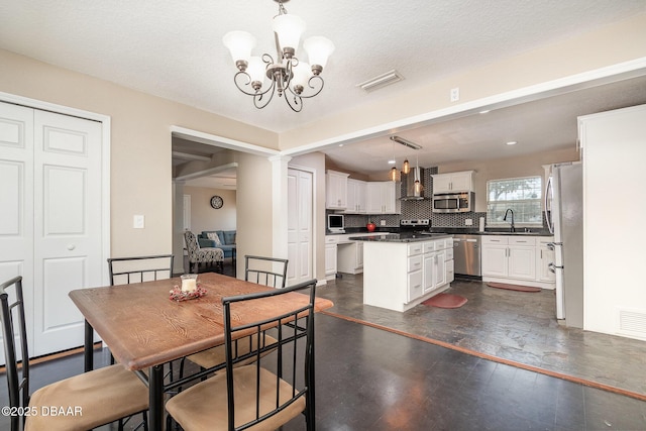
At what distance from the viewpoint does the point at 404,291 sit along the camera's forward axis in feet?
11.7

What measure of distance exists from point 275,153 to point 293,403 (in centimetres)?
337

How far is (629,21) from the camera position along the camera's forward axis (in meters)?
1.83

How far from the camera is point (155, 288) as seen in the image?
183 cm

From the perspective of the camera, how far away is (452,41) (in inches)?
82.0

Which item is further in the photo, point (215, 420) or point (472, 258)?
point (472, 258)

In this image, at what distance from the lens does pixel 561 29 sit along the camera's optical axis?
6.36 ft

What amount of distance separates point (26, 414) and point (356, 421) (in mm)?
1497

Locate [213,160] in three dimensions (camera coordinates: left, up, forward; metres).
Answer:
(2.15, 1.07, 5.61)

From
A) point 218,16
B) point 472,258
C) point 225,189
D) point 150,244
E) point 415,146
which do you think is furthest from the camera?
point 225,189

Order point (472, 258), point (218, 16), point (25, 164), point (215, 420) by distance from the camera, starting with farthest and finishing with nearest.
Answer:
point (472, 258) > point (25, 164) > point (218, 16) > point (215, 420)

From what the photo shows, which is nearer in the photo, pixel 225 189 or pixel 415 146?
pixel 415 146

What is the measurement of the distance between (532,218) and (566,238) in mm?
2737

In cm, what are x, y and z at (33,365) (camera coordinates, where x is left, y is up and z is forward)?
(229, -119, 227)

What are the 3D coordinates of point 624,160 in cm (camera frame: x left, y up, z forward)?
(-290, 52, 275)

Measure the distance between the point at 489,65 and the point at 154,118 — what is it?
10.4 feet

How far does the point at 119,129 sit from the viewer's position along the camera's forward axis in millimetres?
2711

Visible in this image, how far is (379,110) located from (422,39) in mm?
1029

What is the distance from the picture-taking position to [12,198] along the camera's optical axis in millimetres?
2252

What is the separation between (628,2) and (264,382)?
2929 millimetres

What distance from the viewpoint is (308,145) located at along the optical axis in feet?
12.3

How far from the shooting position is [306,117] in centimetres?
356

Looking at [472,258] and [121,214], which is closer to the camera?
[121,214]
